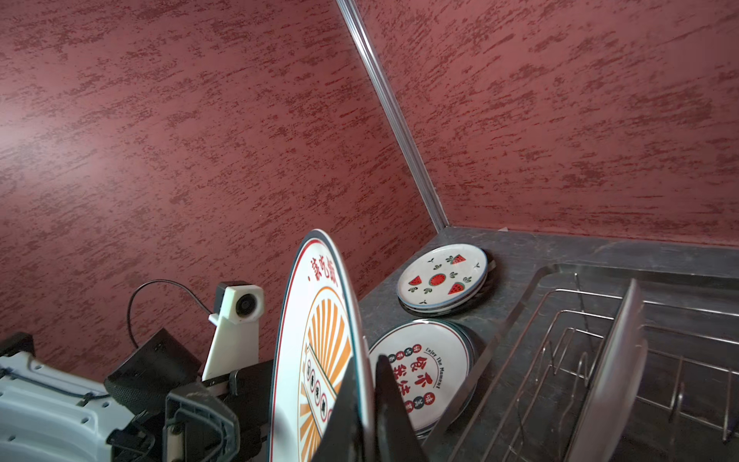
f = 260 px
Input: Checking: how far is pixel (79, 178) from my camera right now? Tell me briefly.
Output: Somewhere near 523 mm.
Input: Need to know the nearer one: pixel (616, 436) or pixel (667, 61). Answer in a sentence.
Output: Pixel (616, 436) is closer.
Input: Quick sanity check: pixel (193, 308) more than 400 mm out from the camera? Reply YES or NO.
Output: YES
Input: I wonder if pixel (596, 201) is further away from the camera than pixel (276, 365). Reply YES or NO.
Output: YES
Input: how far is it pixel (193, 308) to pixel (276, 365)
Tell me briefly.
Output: 534 mm
